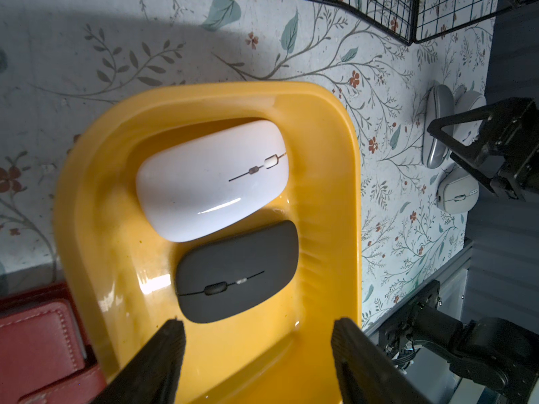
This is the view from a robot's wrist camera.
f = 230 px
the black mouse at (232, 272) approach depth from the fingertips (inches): 2.2
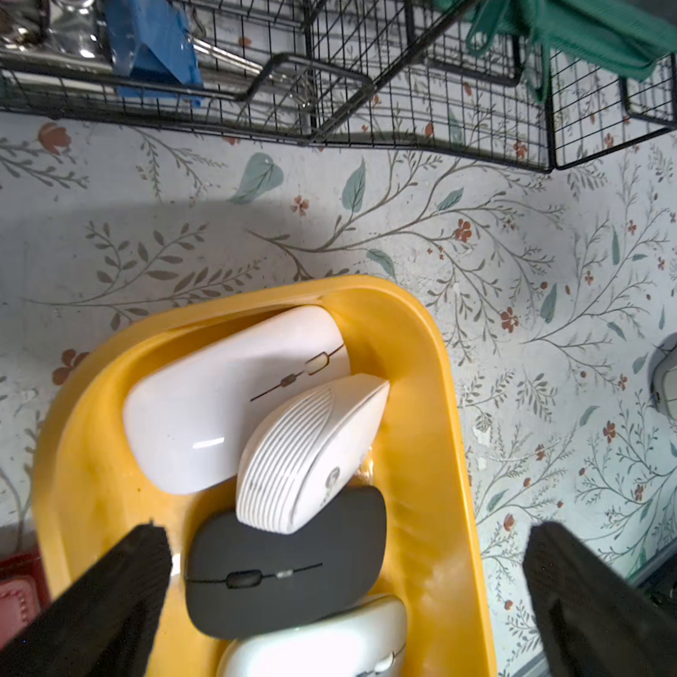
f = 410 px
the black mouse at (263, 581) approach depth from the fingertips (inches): 2.1
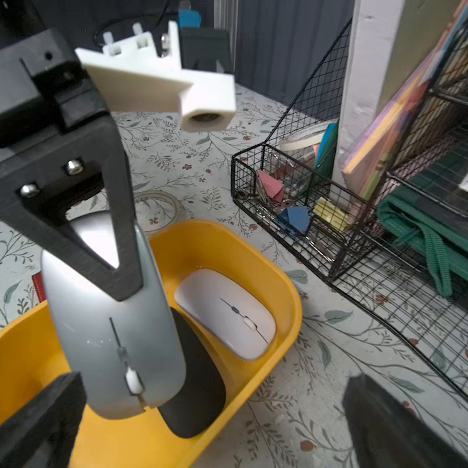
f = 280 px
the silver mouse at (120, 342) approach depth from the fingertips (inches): 1.4
